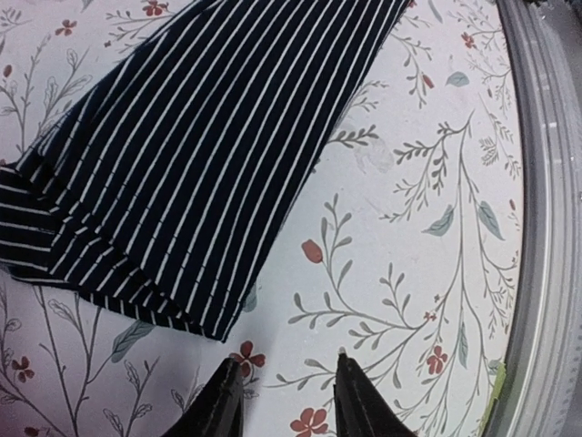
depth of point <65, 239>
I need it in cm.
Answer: 10.1 centimeters
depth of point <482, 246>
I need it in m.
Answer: 0.164 meters
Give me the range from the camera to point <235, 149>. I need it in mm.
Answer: 127 millimeters
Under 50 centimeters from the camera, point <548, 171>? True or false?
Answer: true
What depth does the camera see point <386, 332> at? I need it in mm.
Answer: 138 millimeters
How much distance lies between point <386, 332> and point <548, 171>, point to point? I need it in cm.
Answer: 21.4 centimeters
